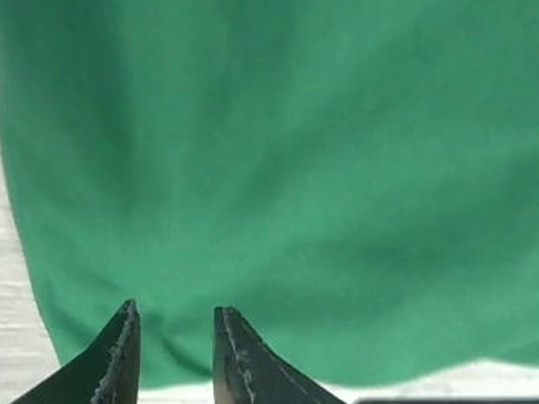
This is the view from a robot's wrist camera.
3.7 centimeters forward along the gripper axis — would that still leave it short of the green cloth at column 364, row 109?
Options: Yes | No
Yes
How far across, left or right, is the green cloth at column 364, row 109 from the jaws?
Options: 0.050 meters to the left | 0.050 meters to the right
0.050 meters to the right
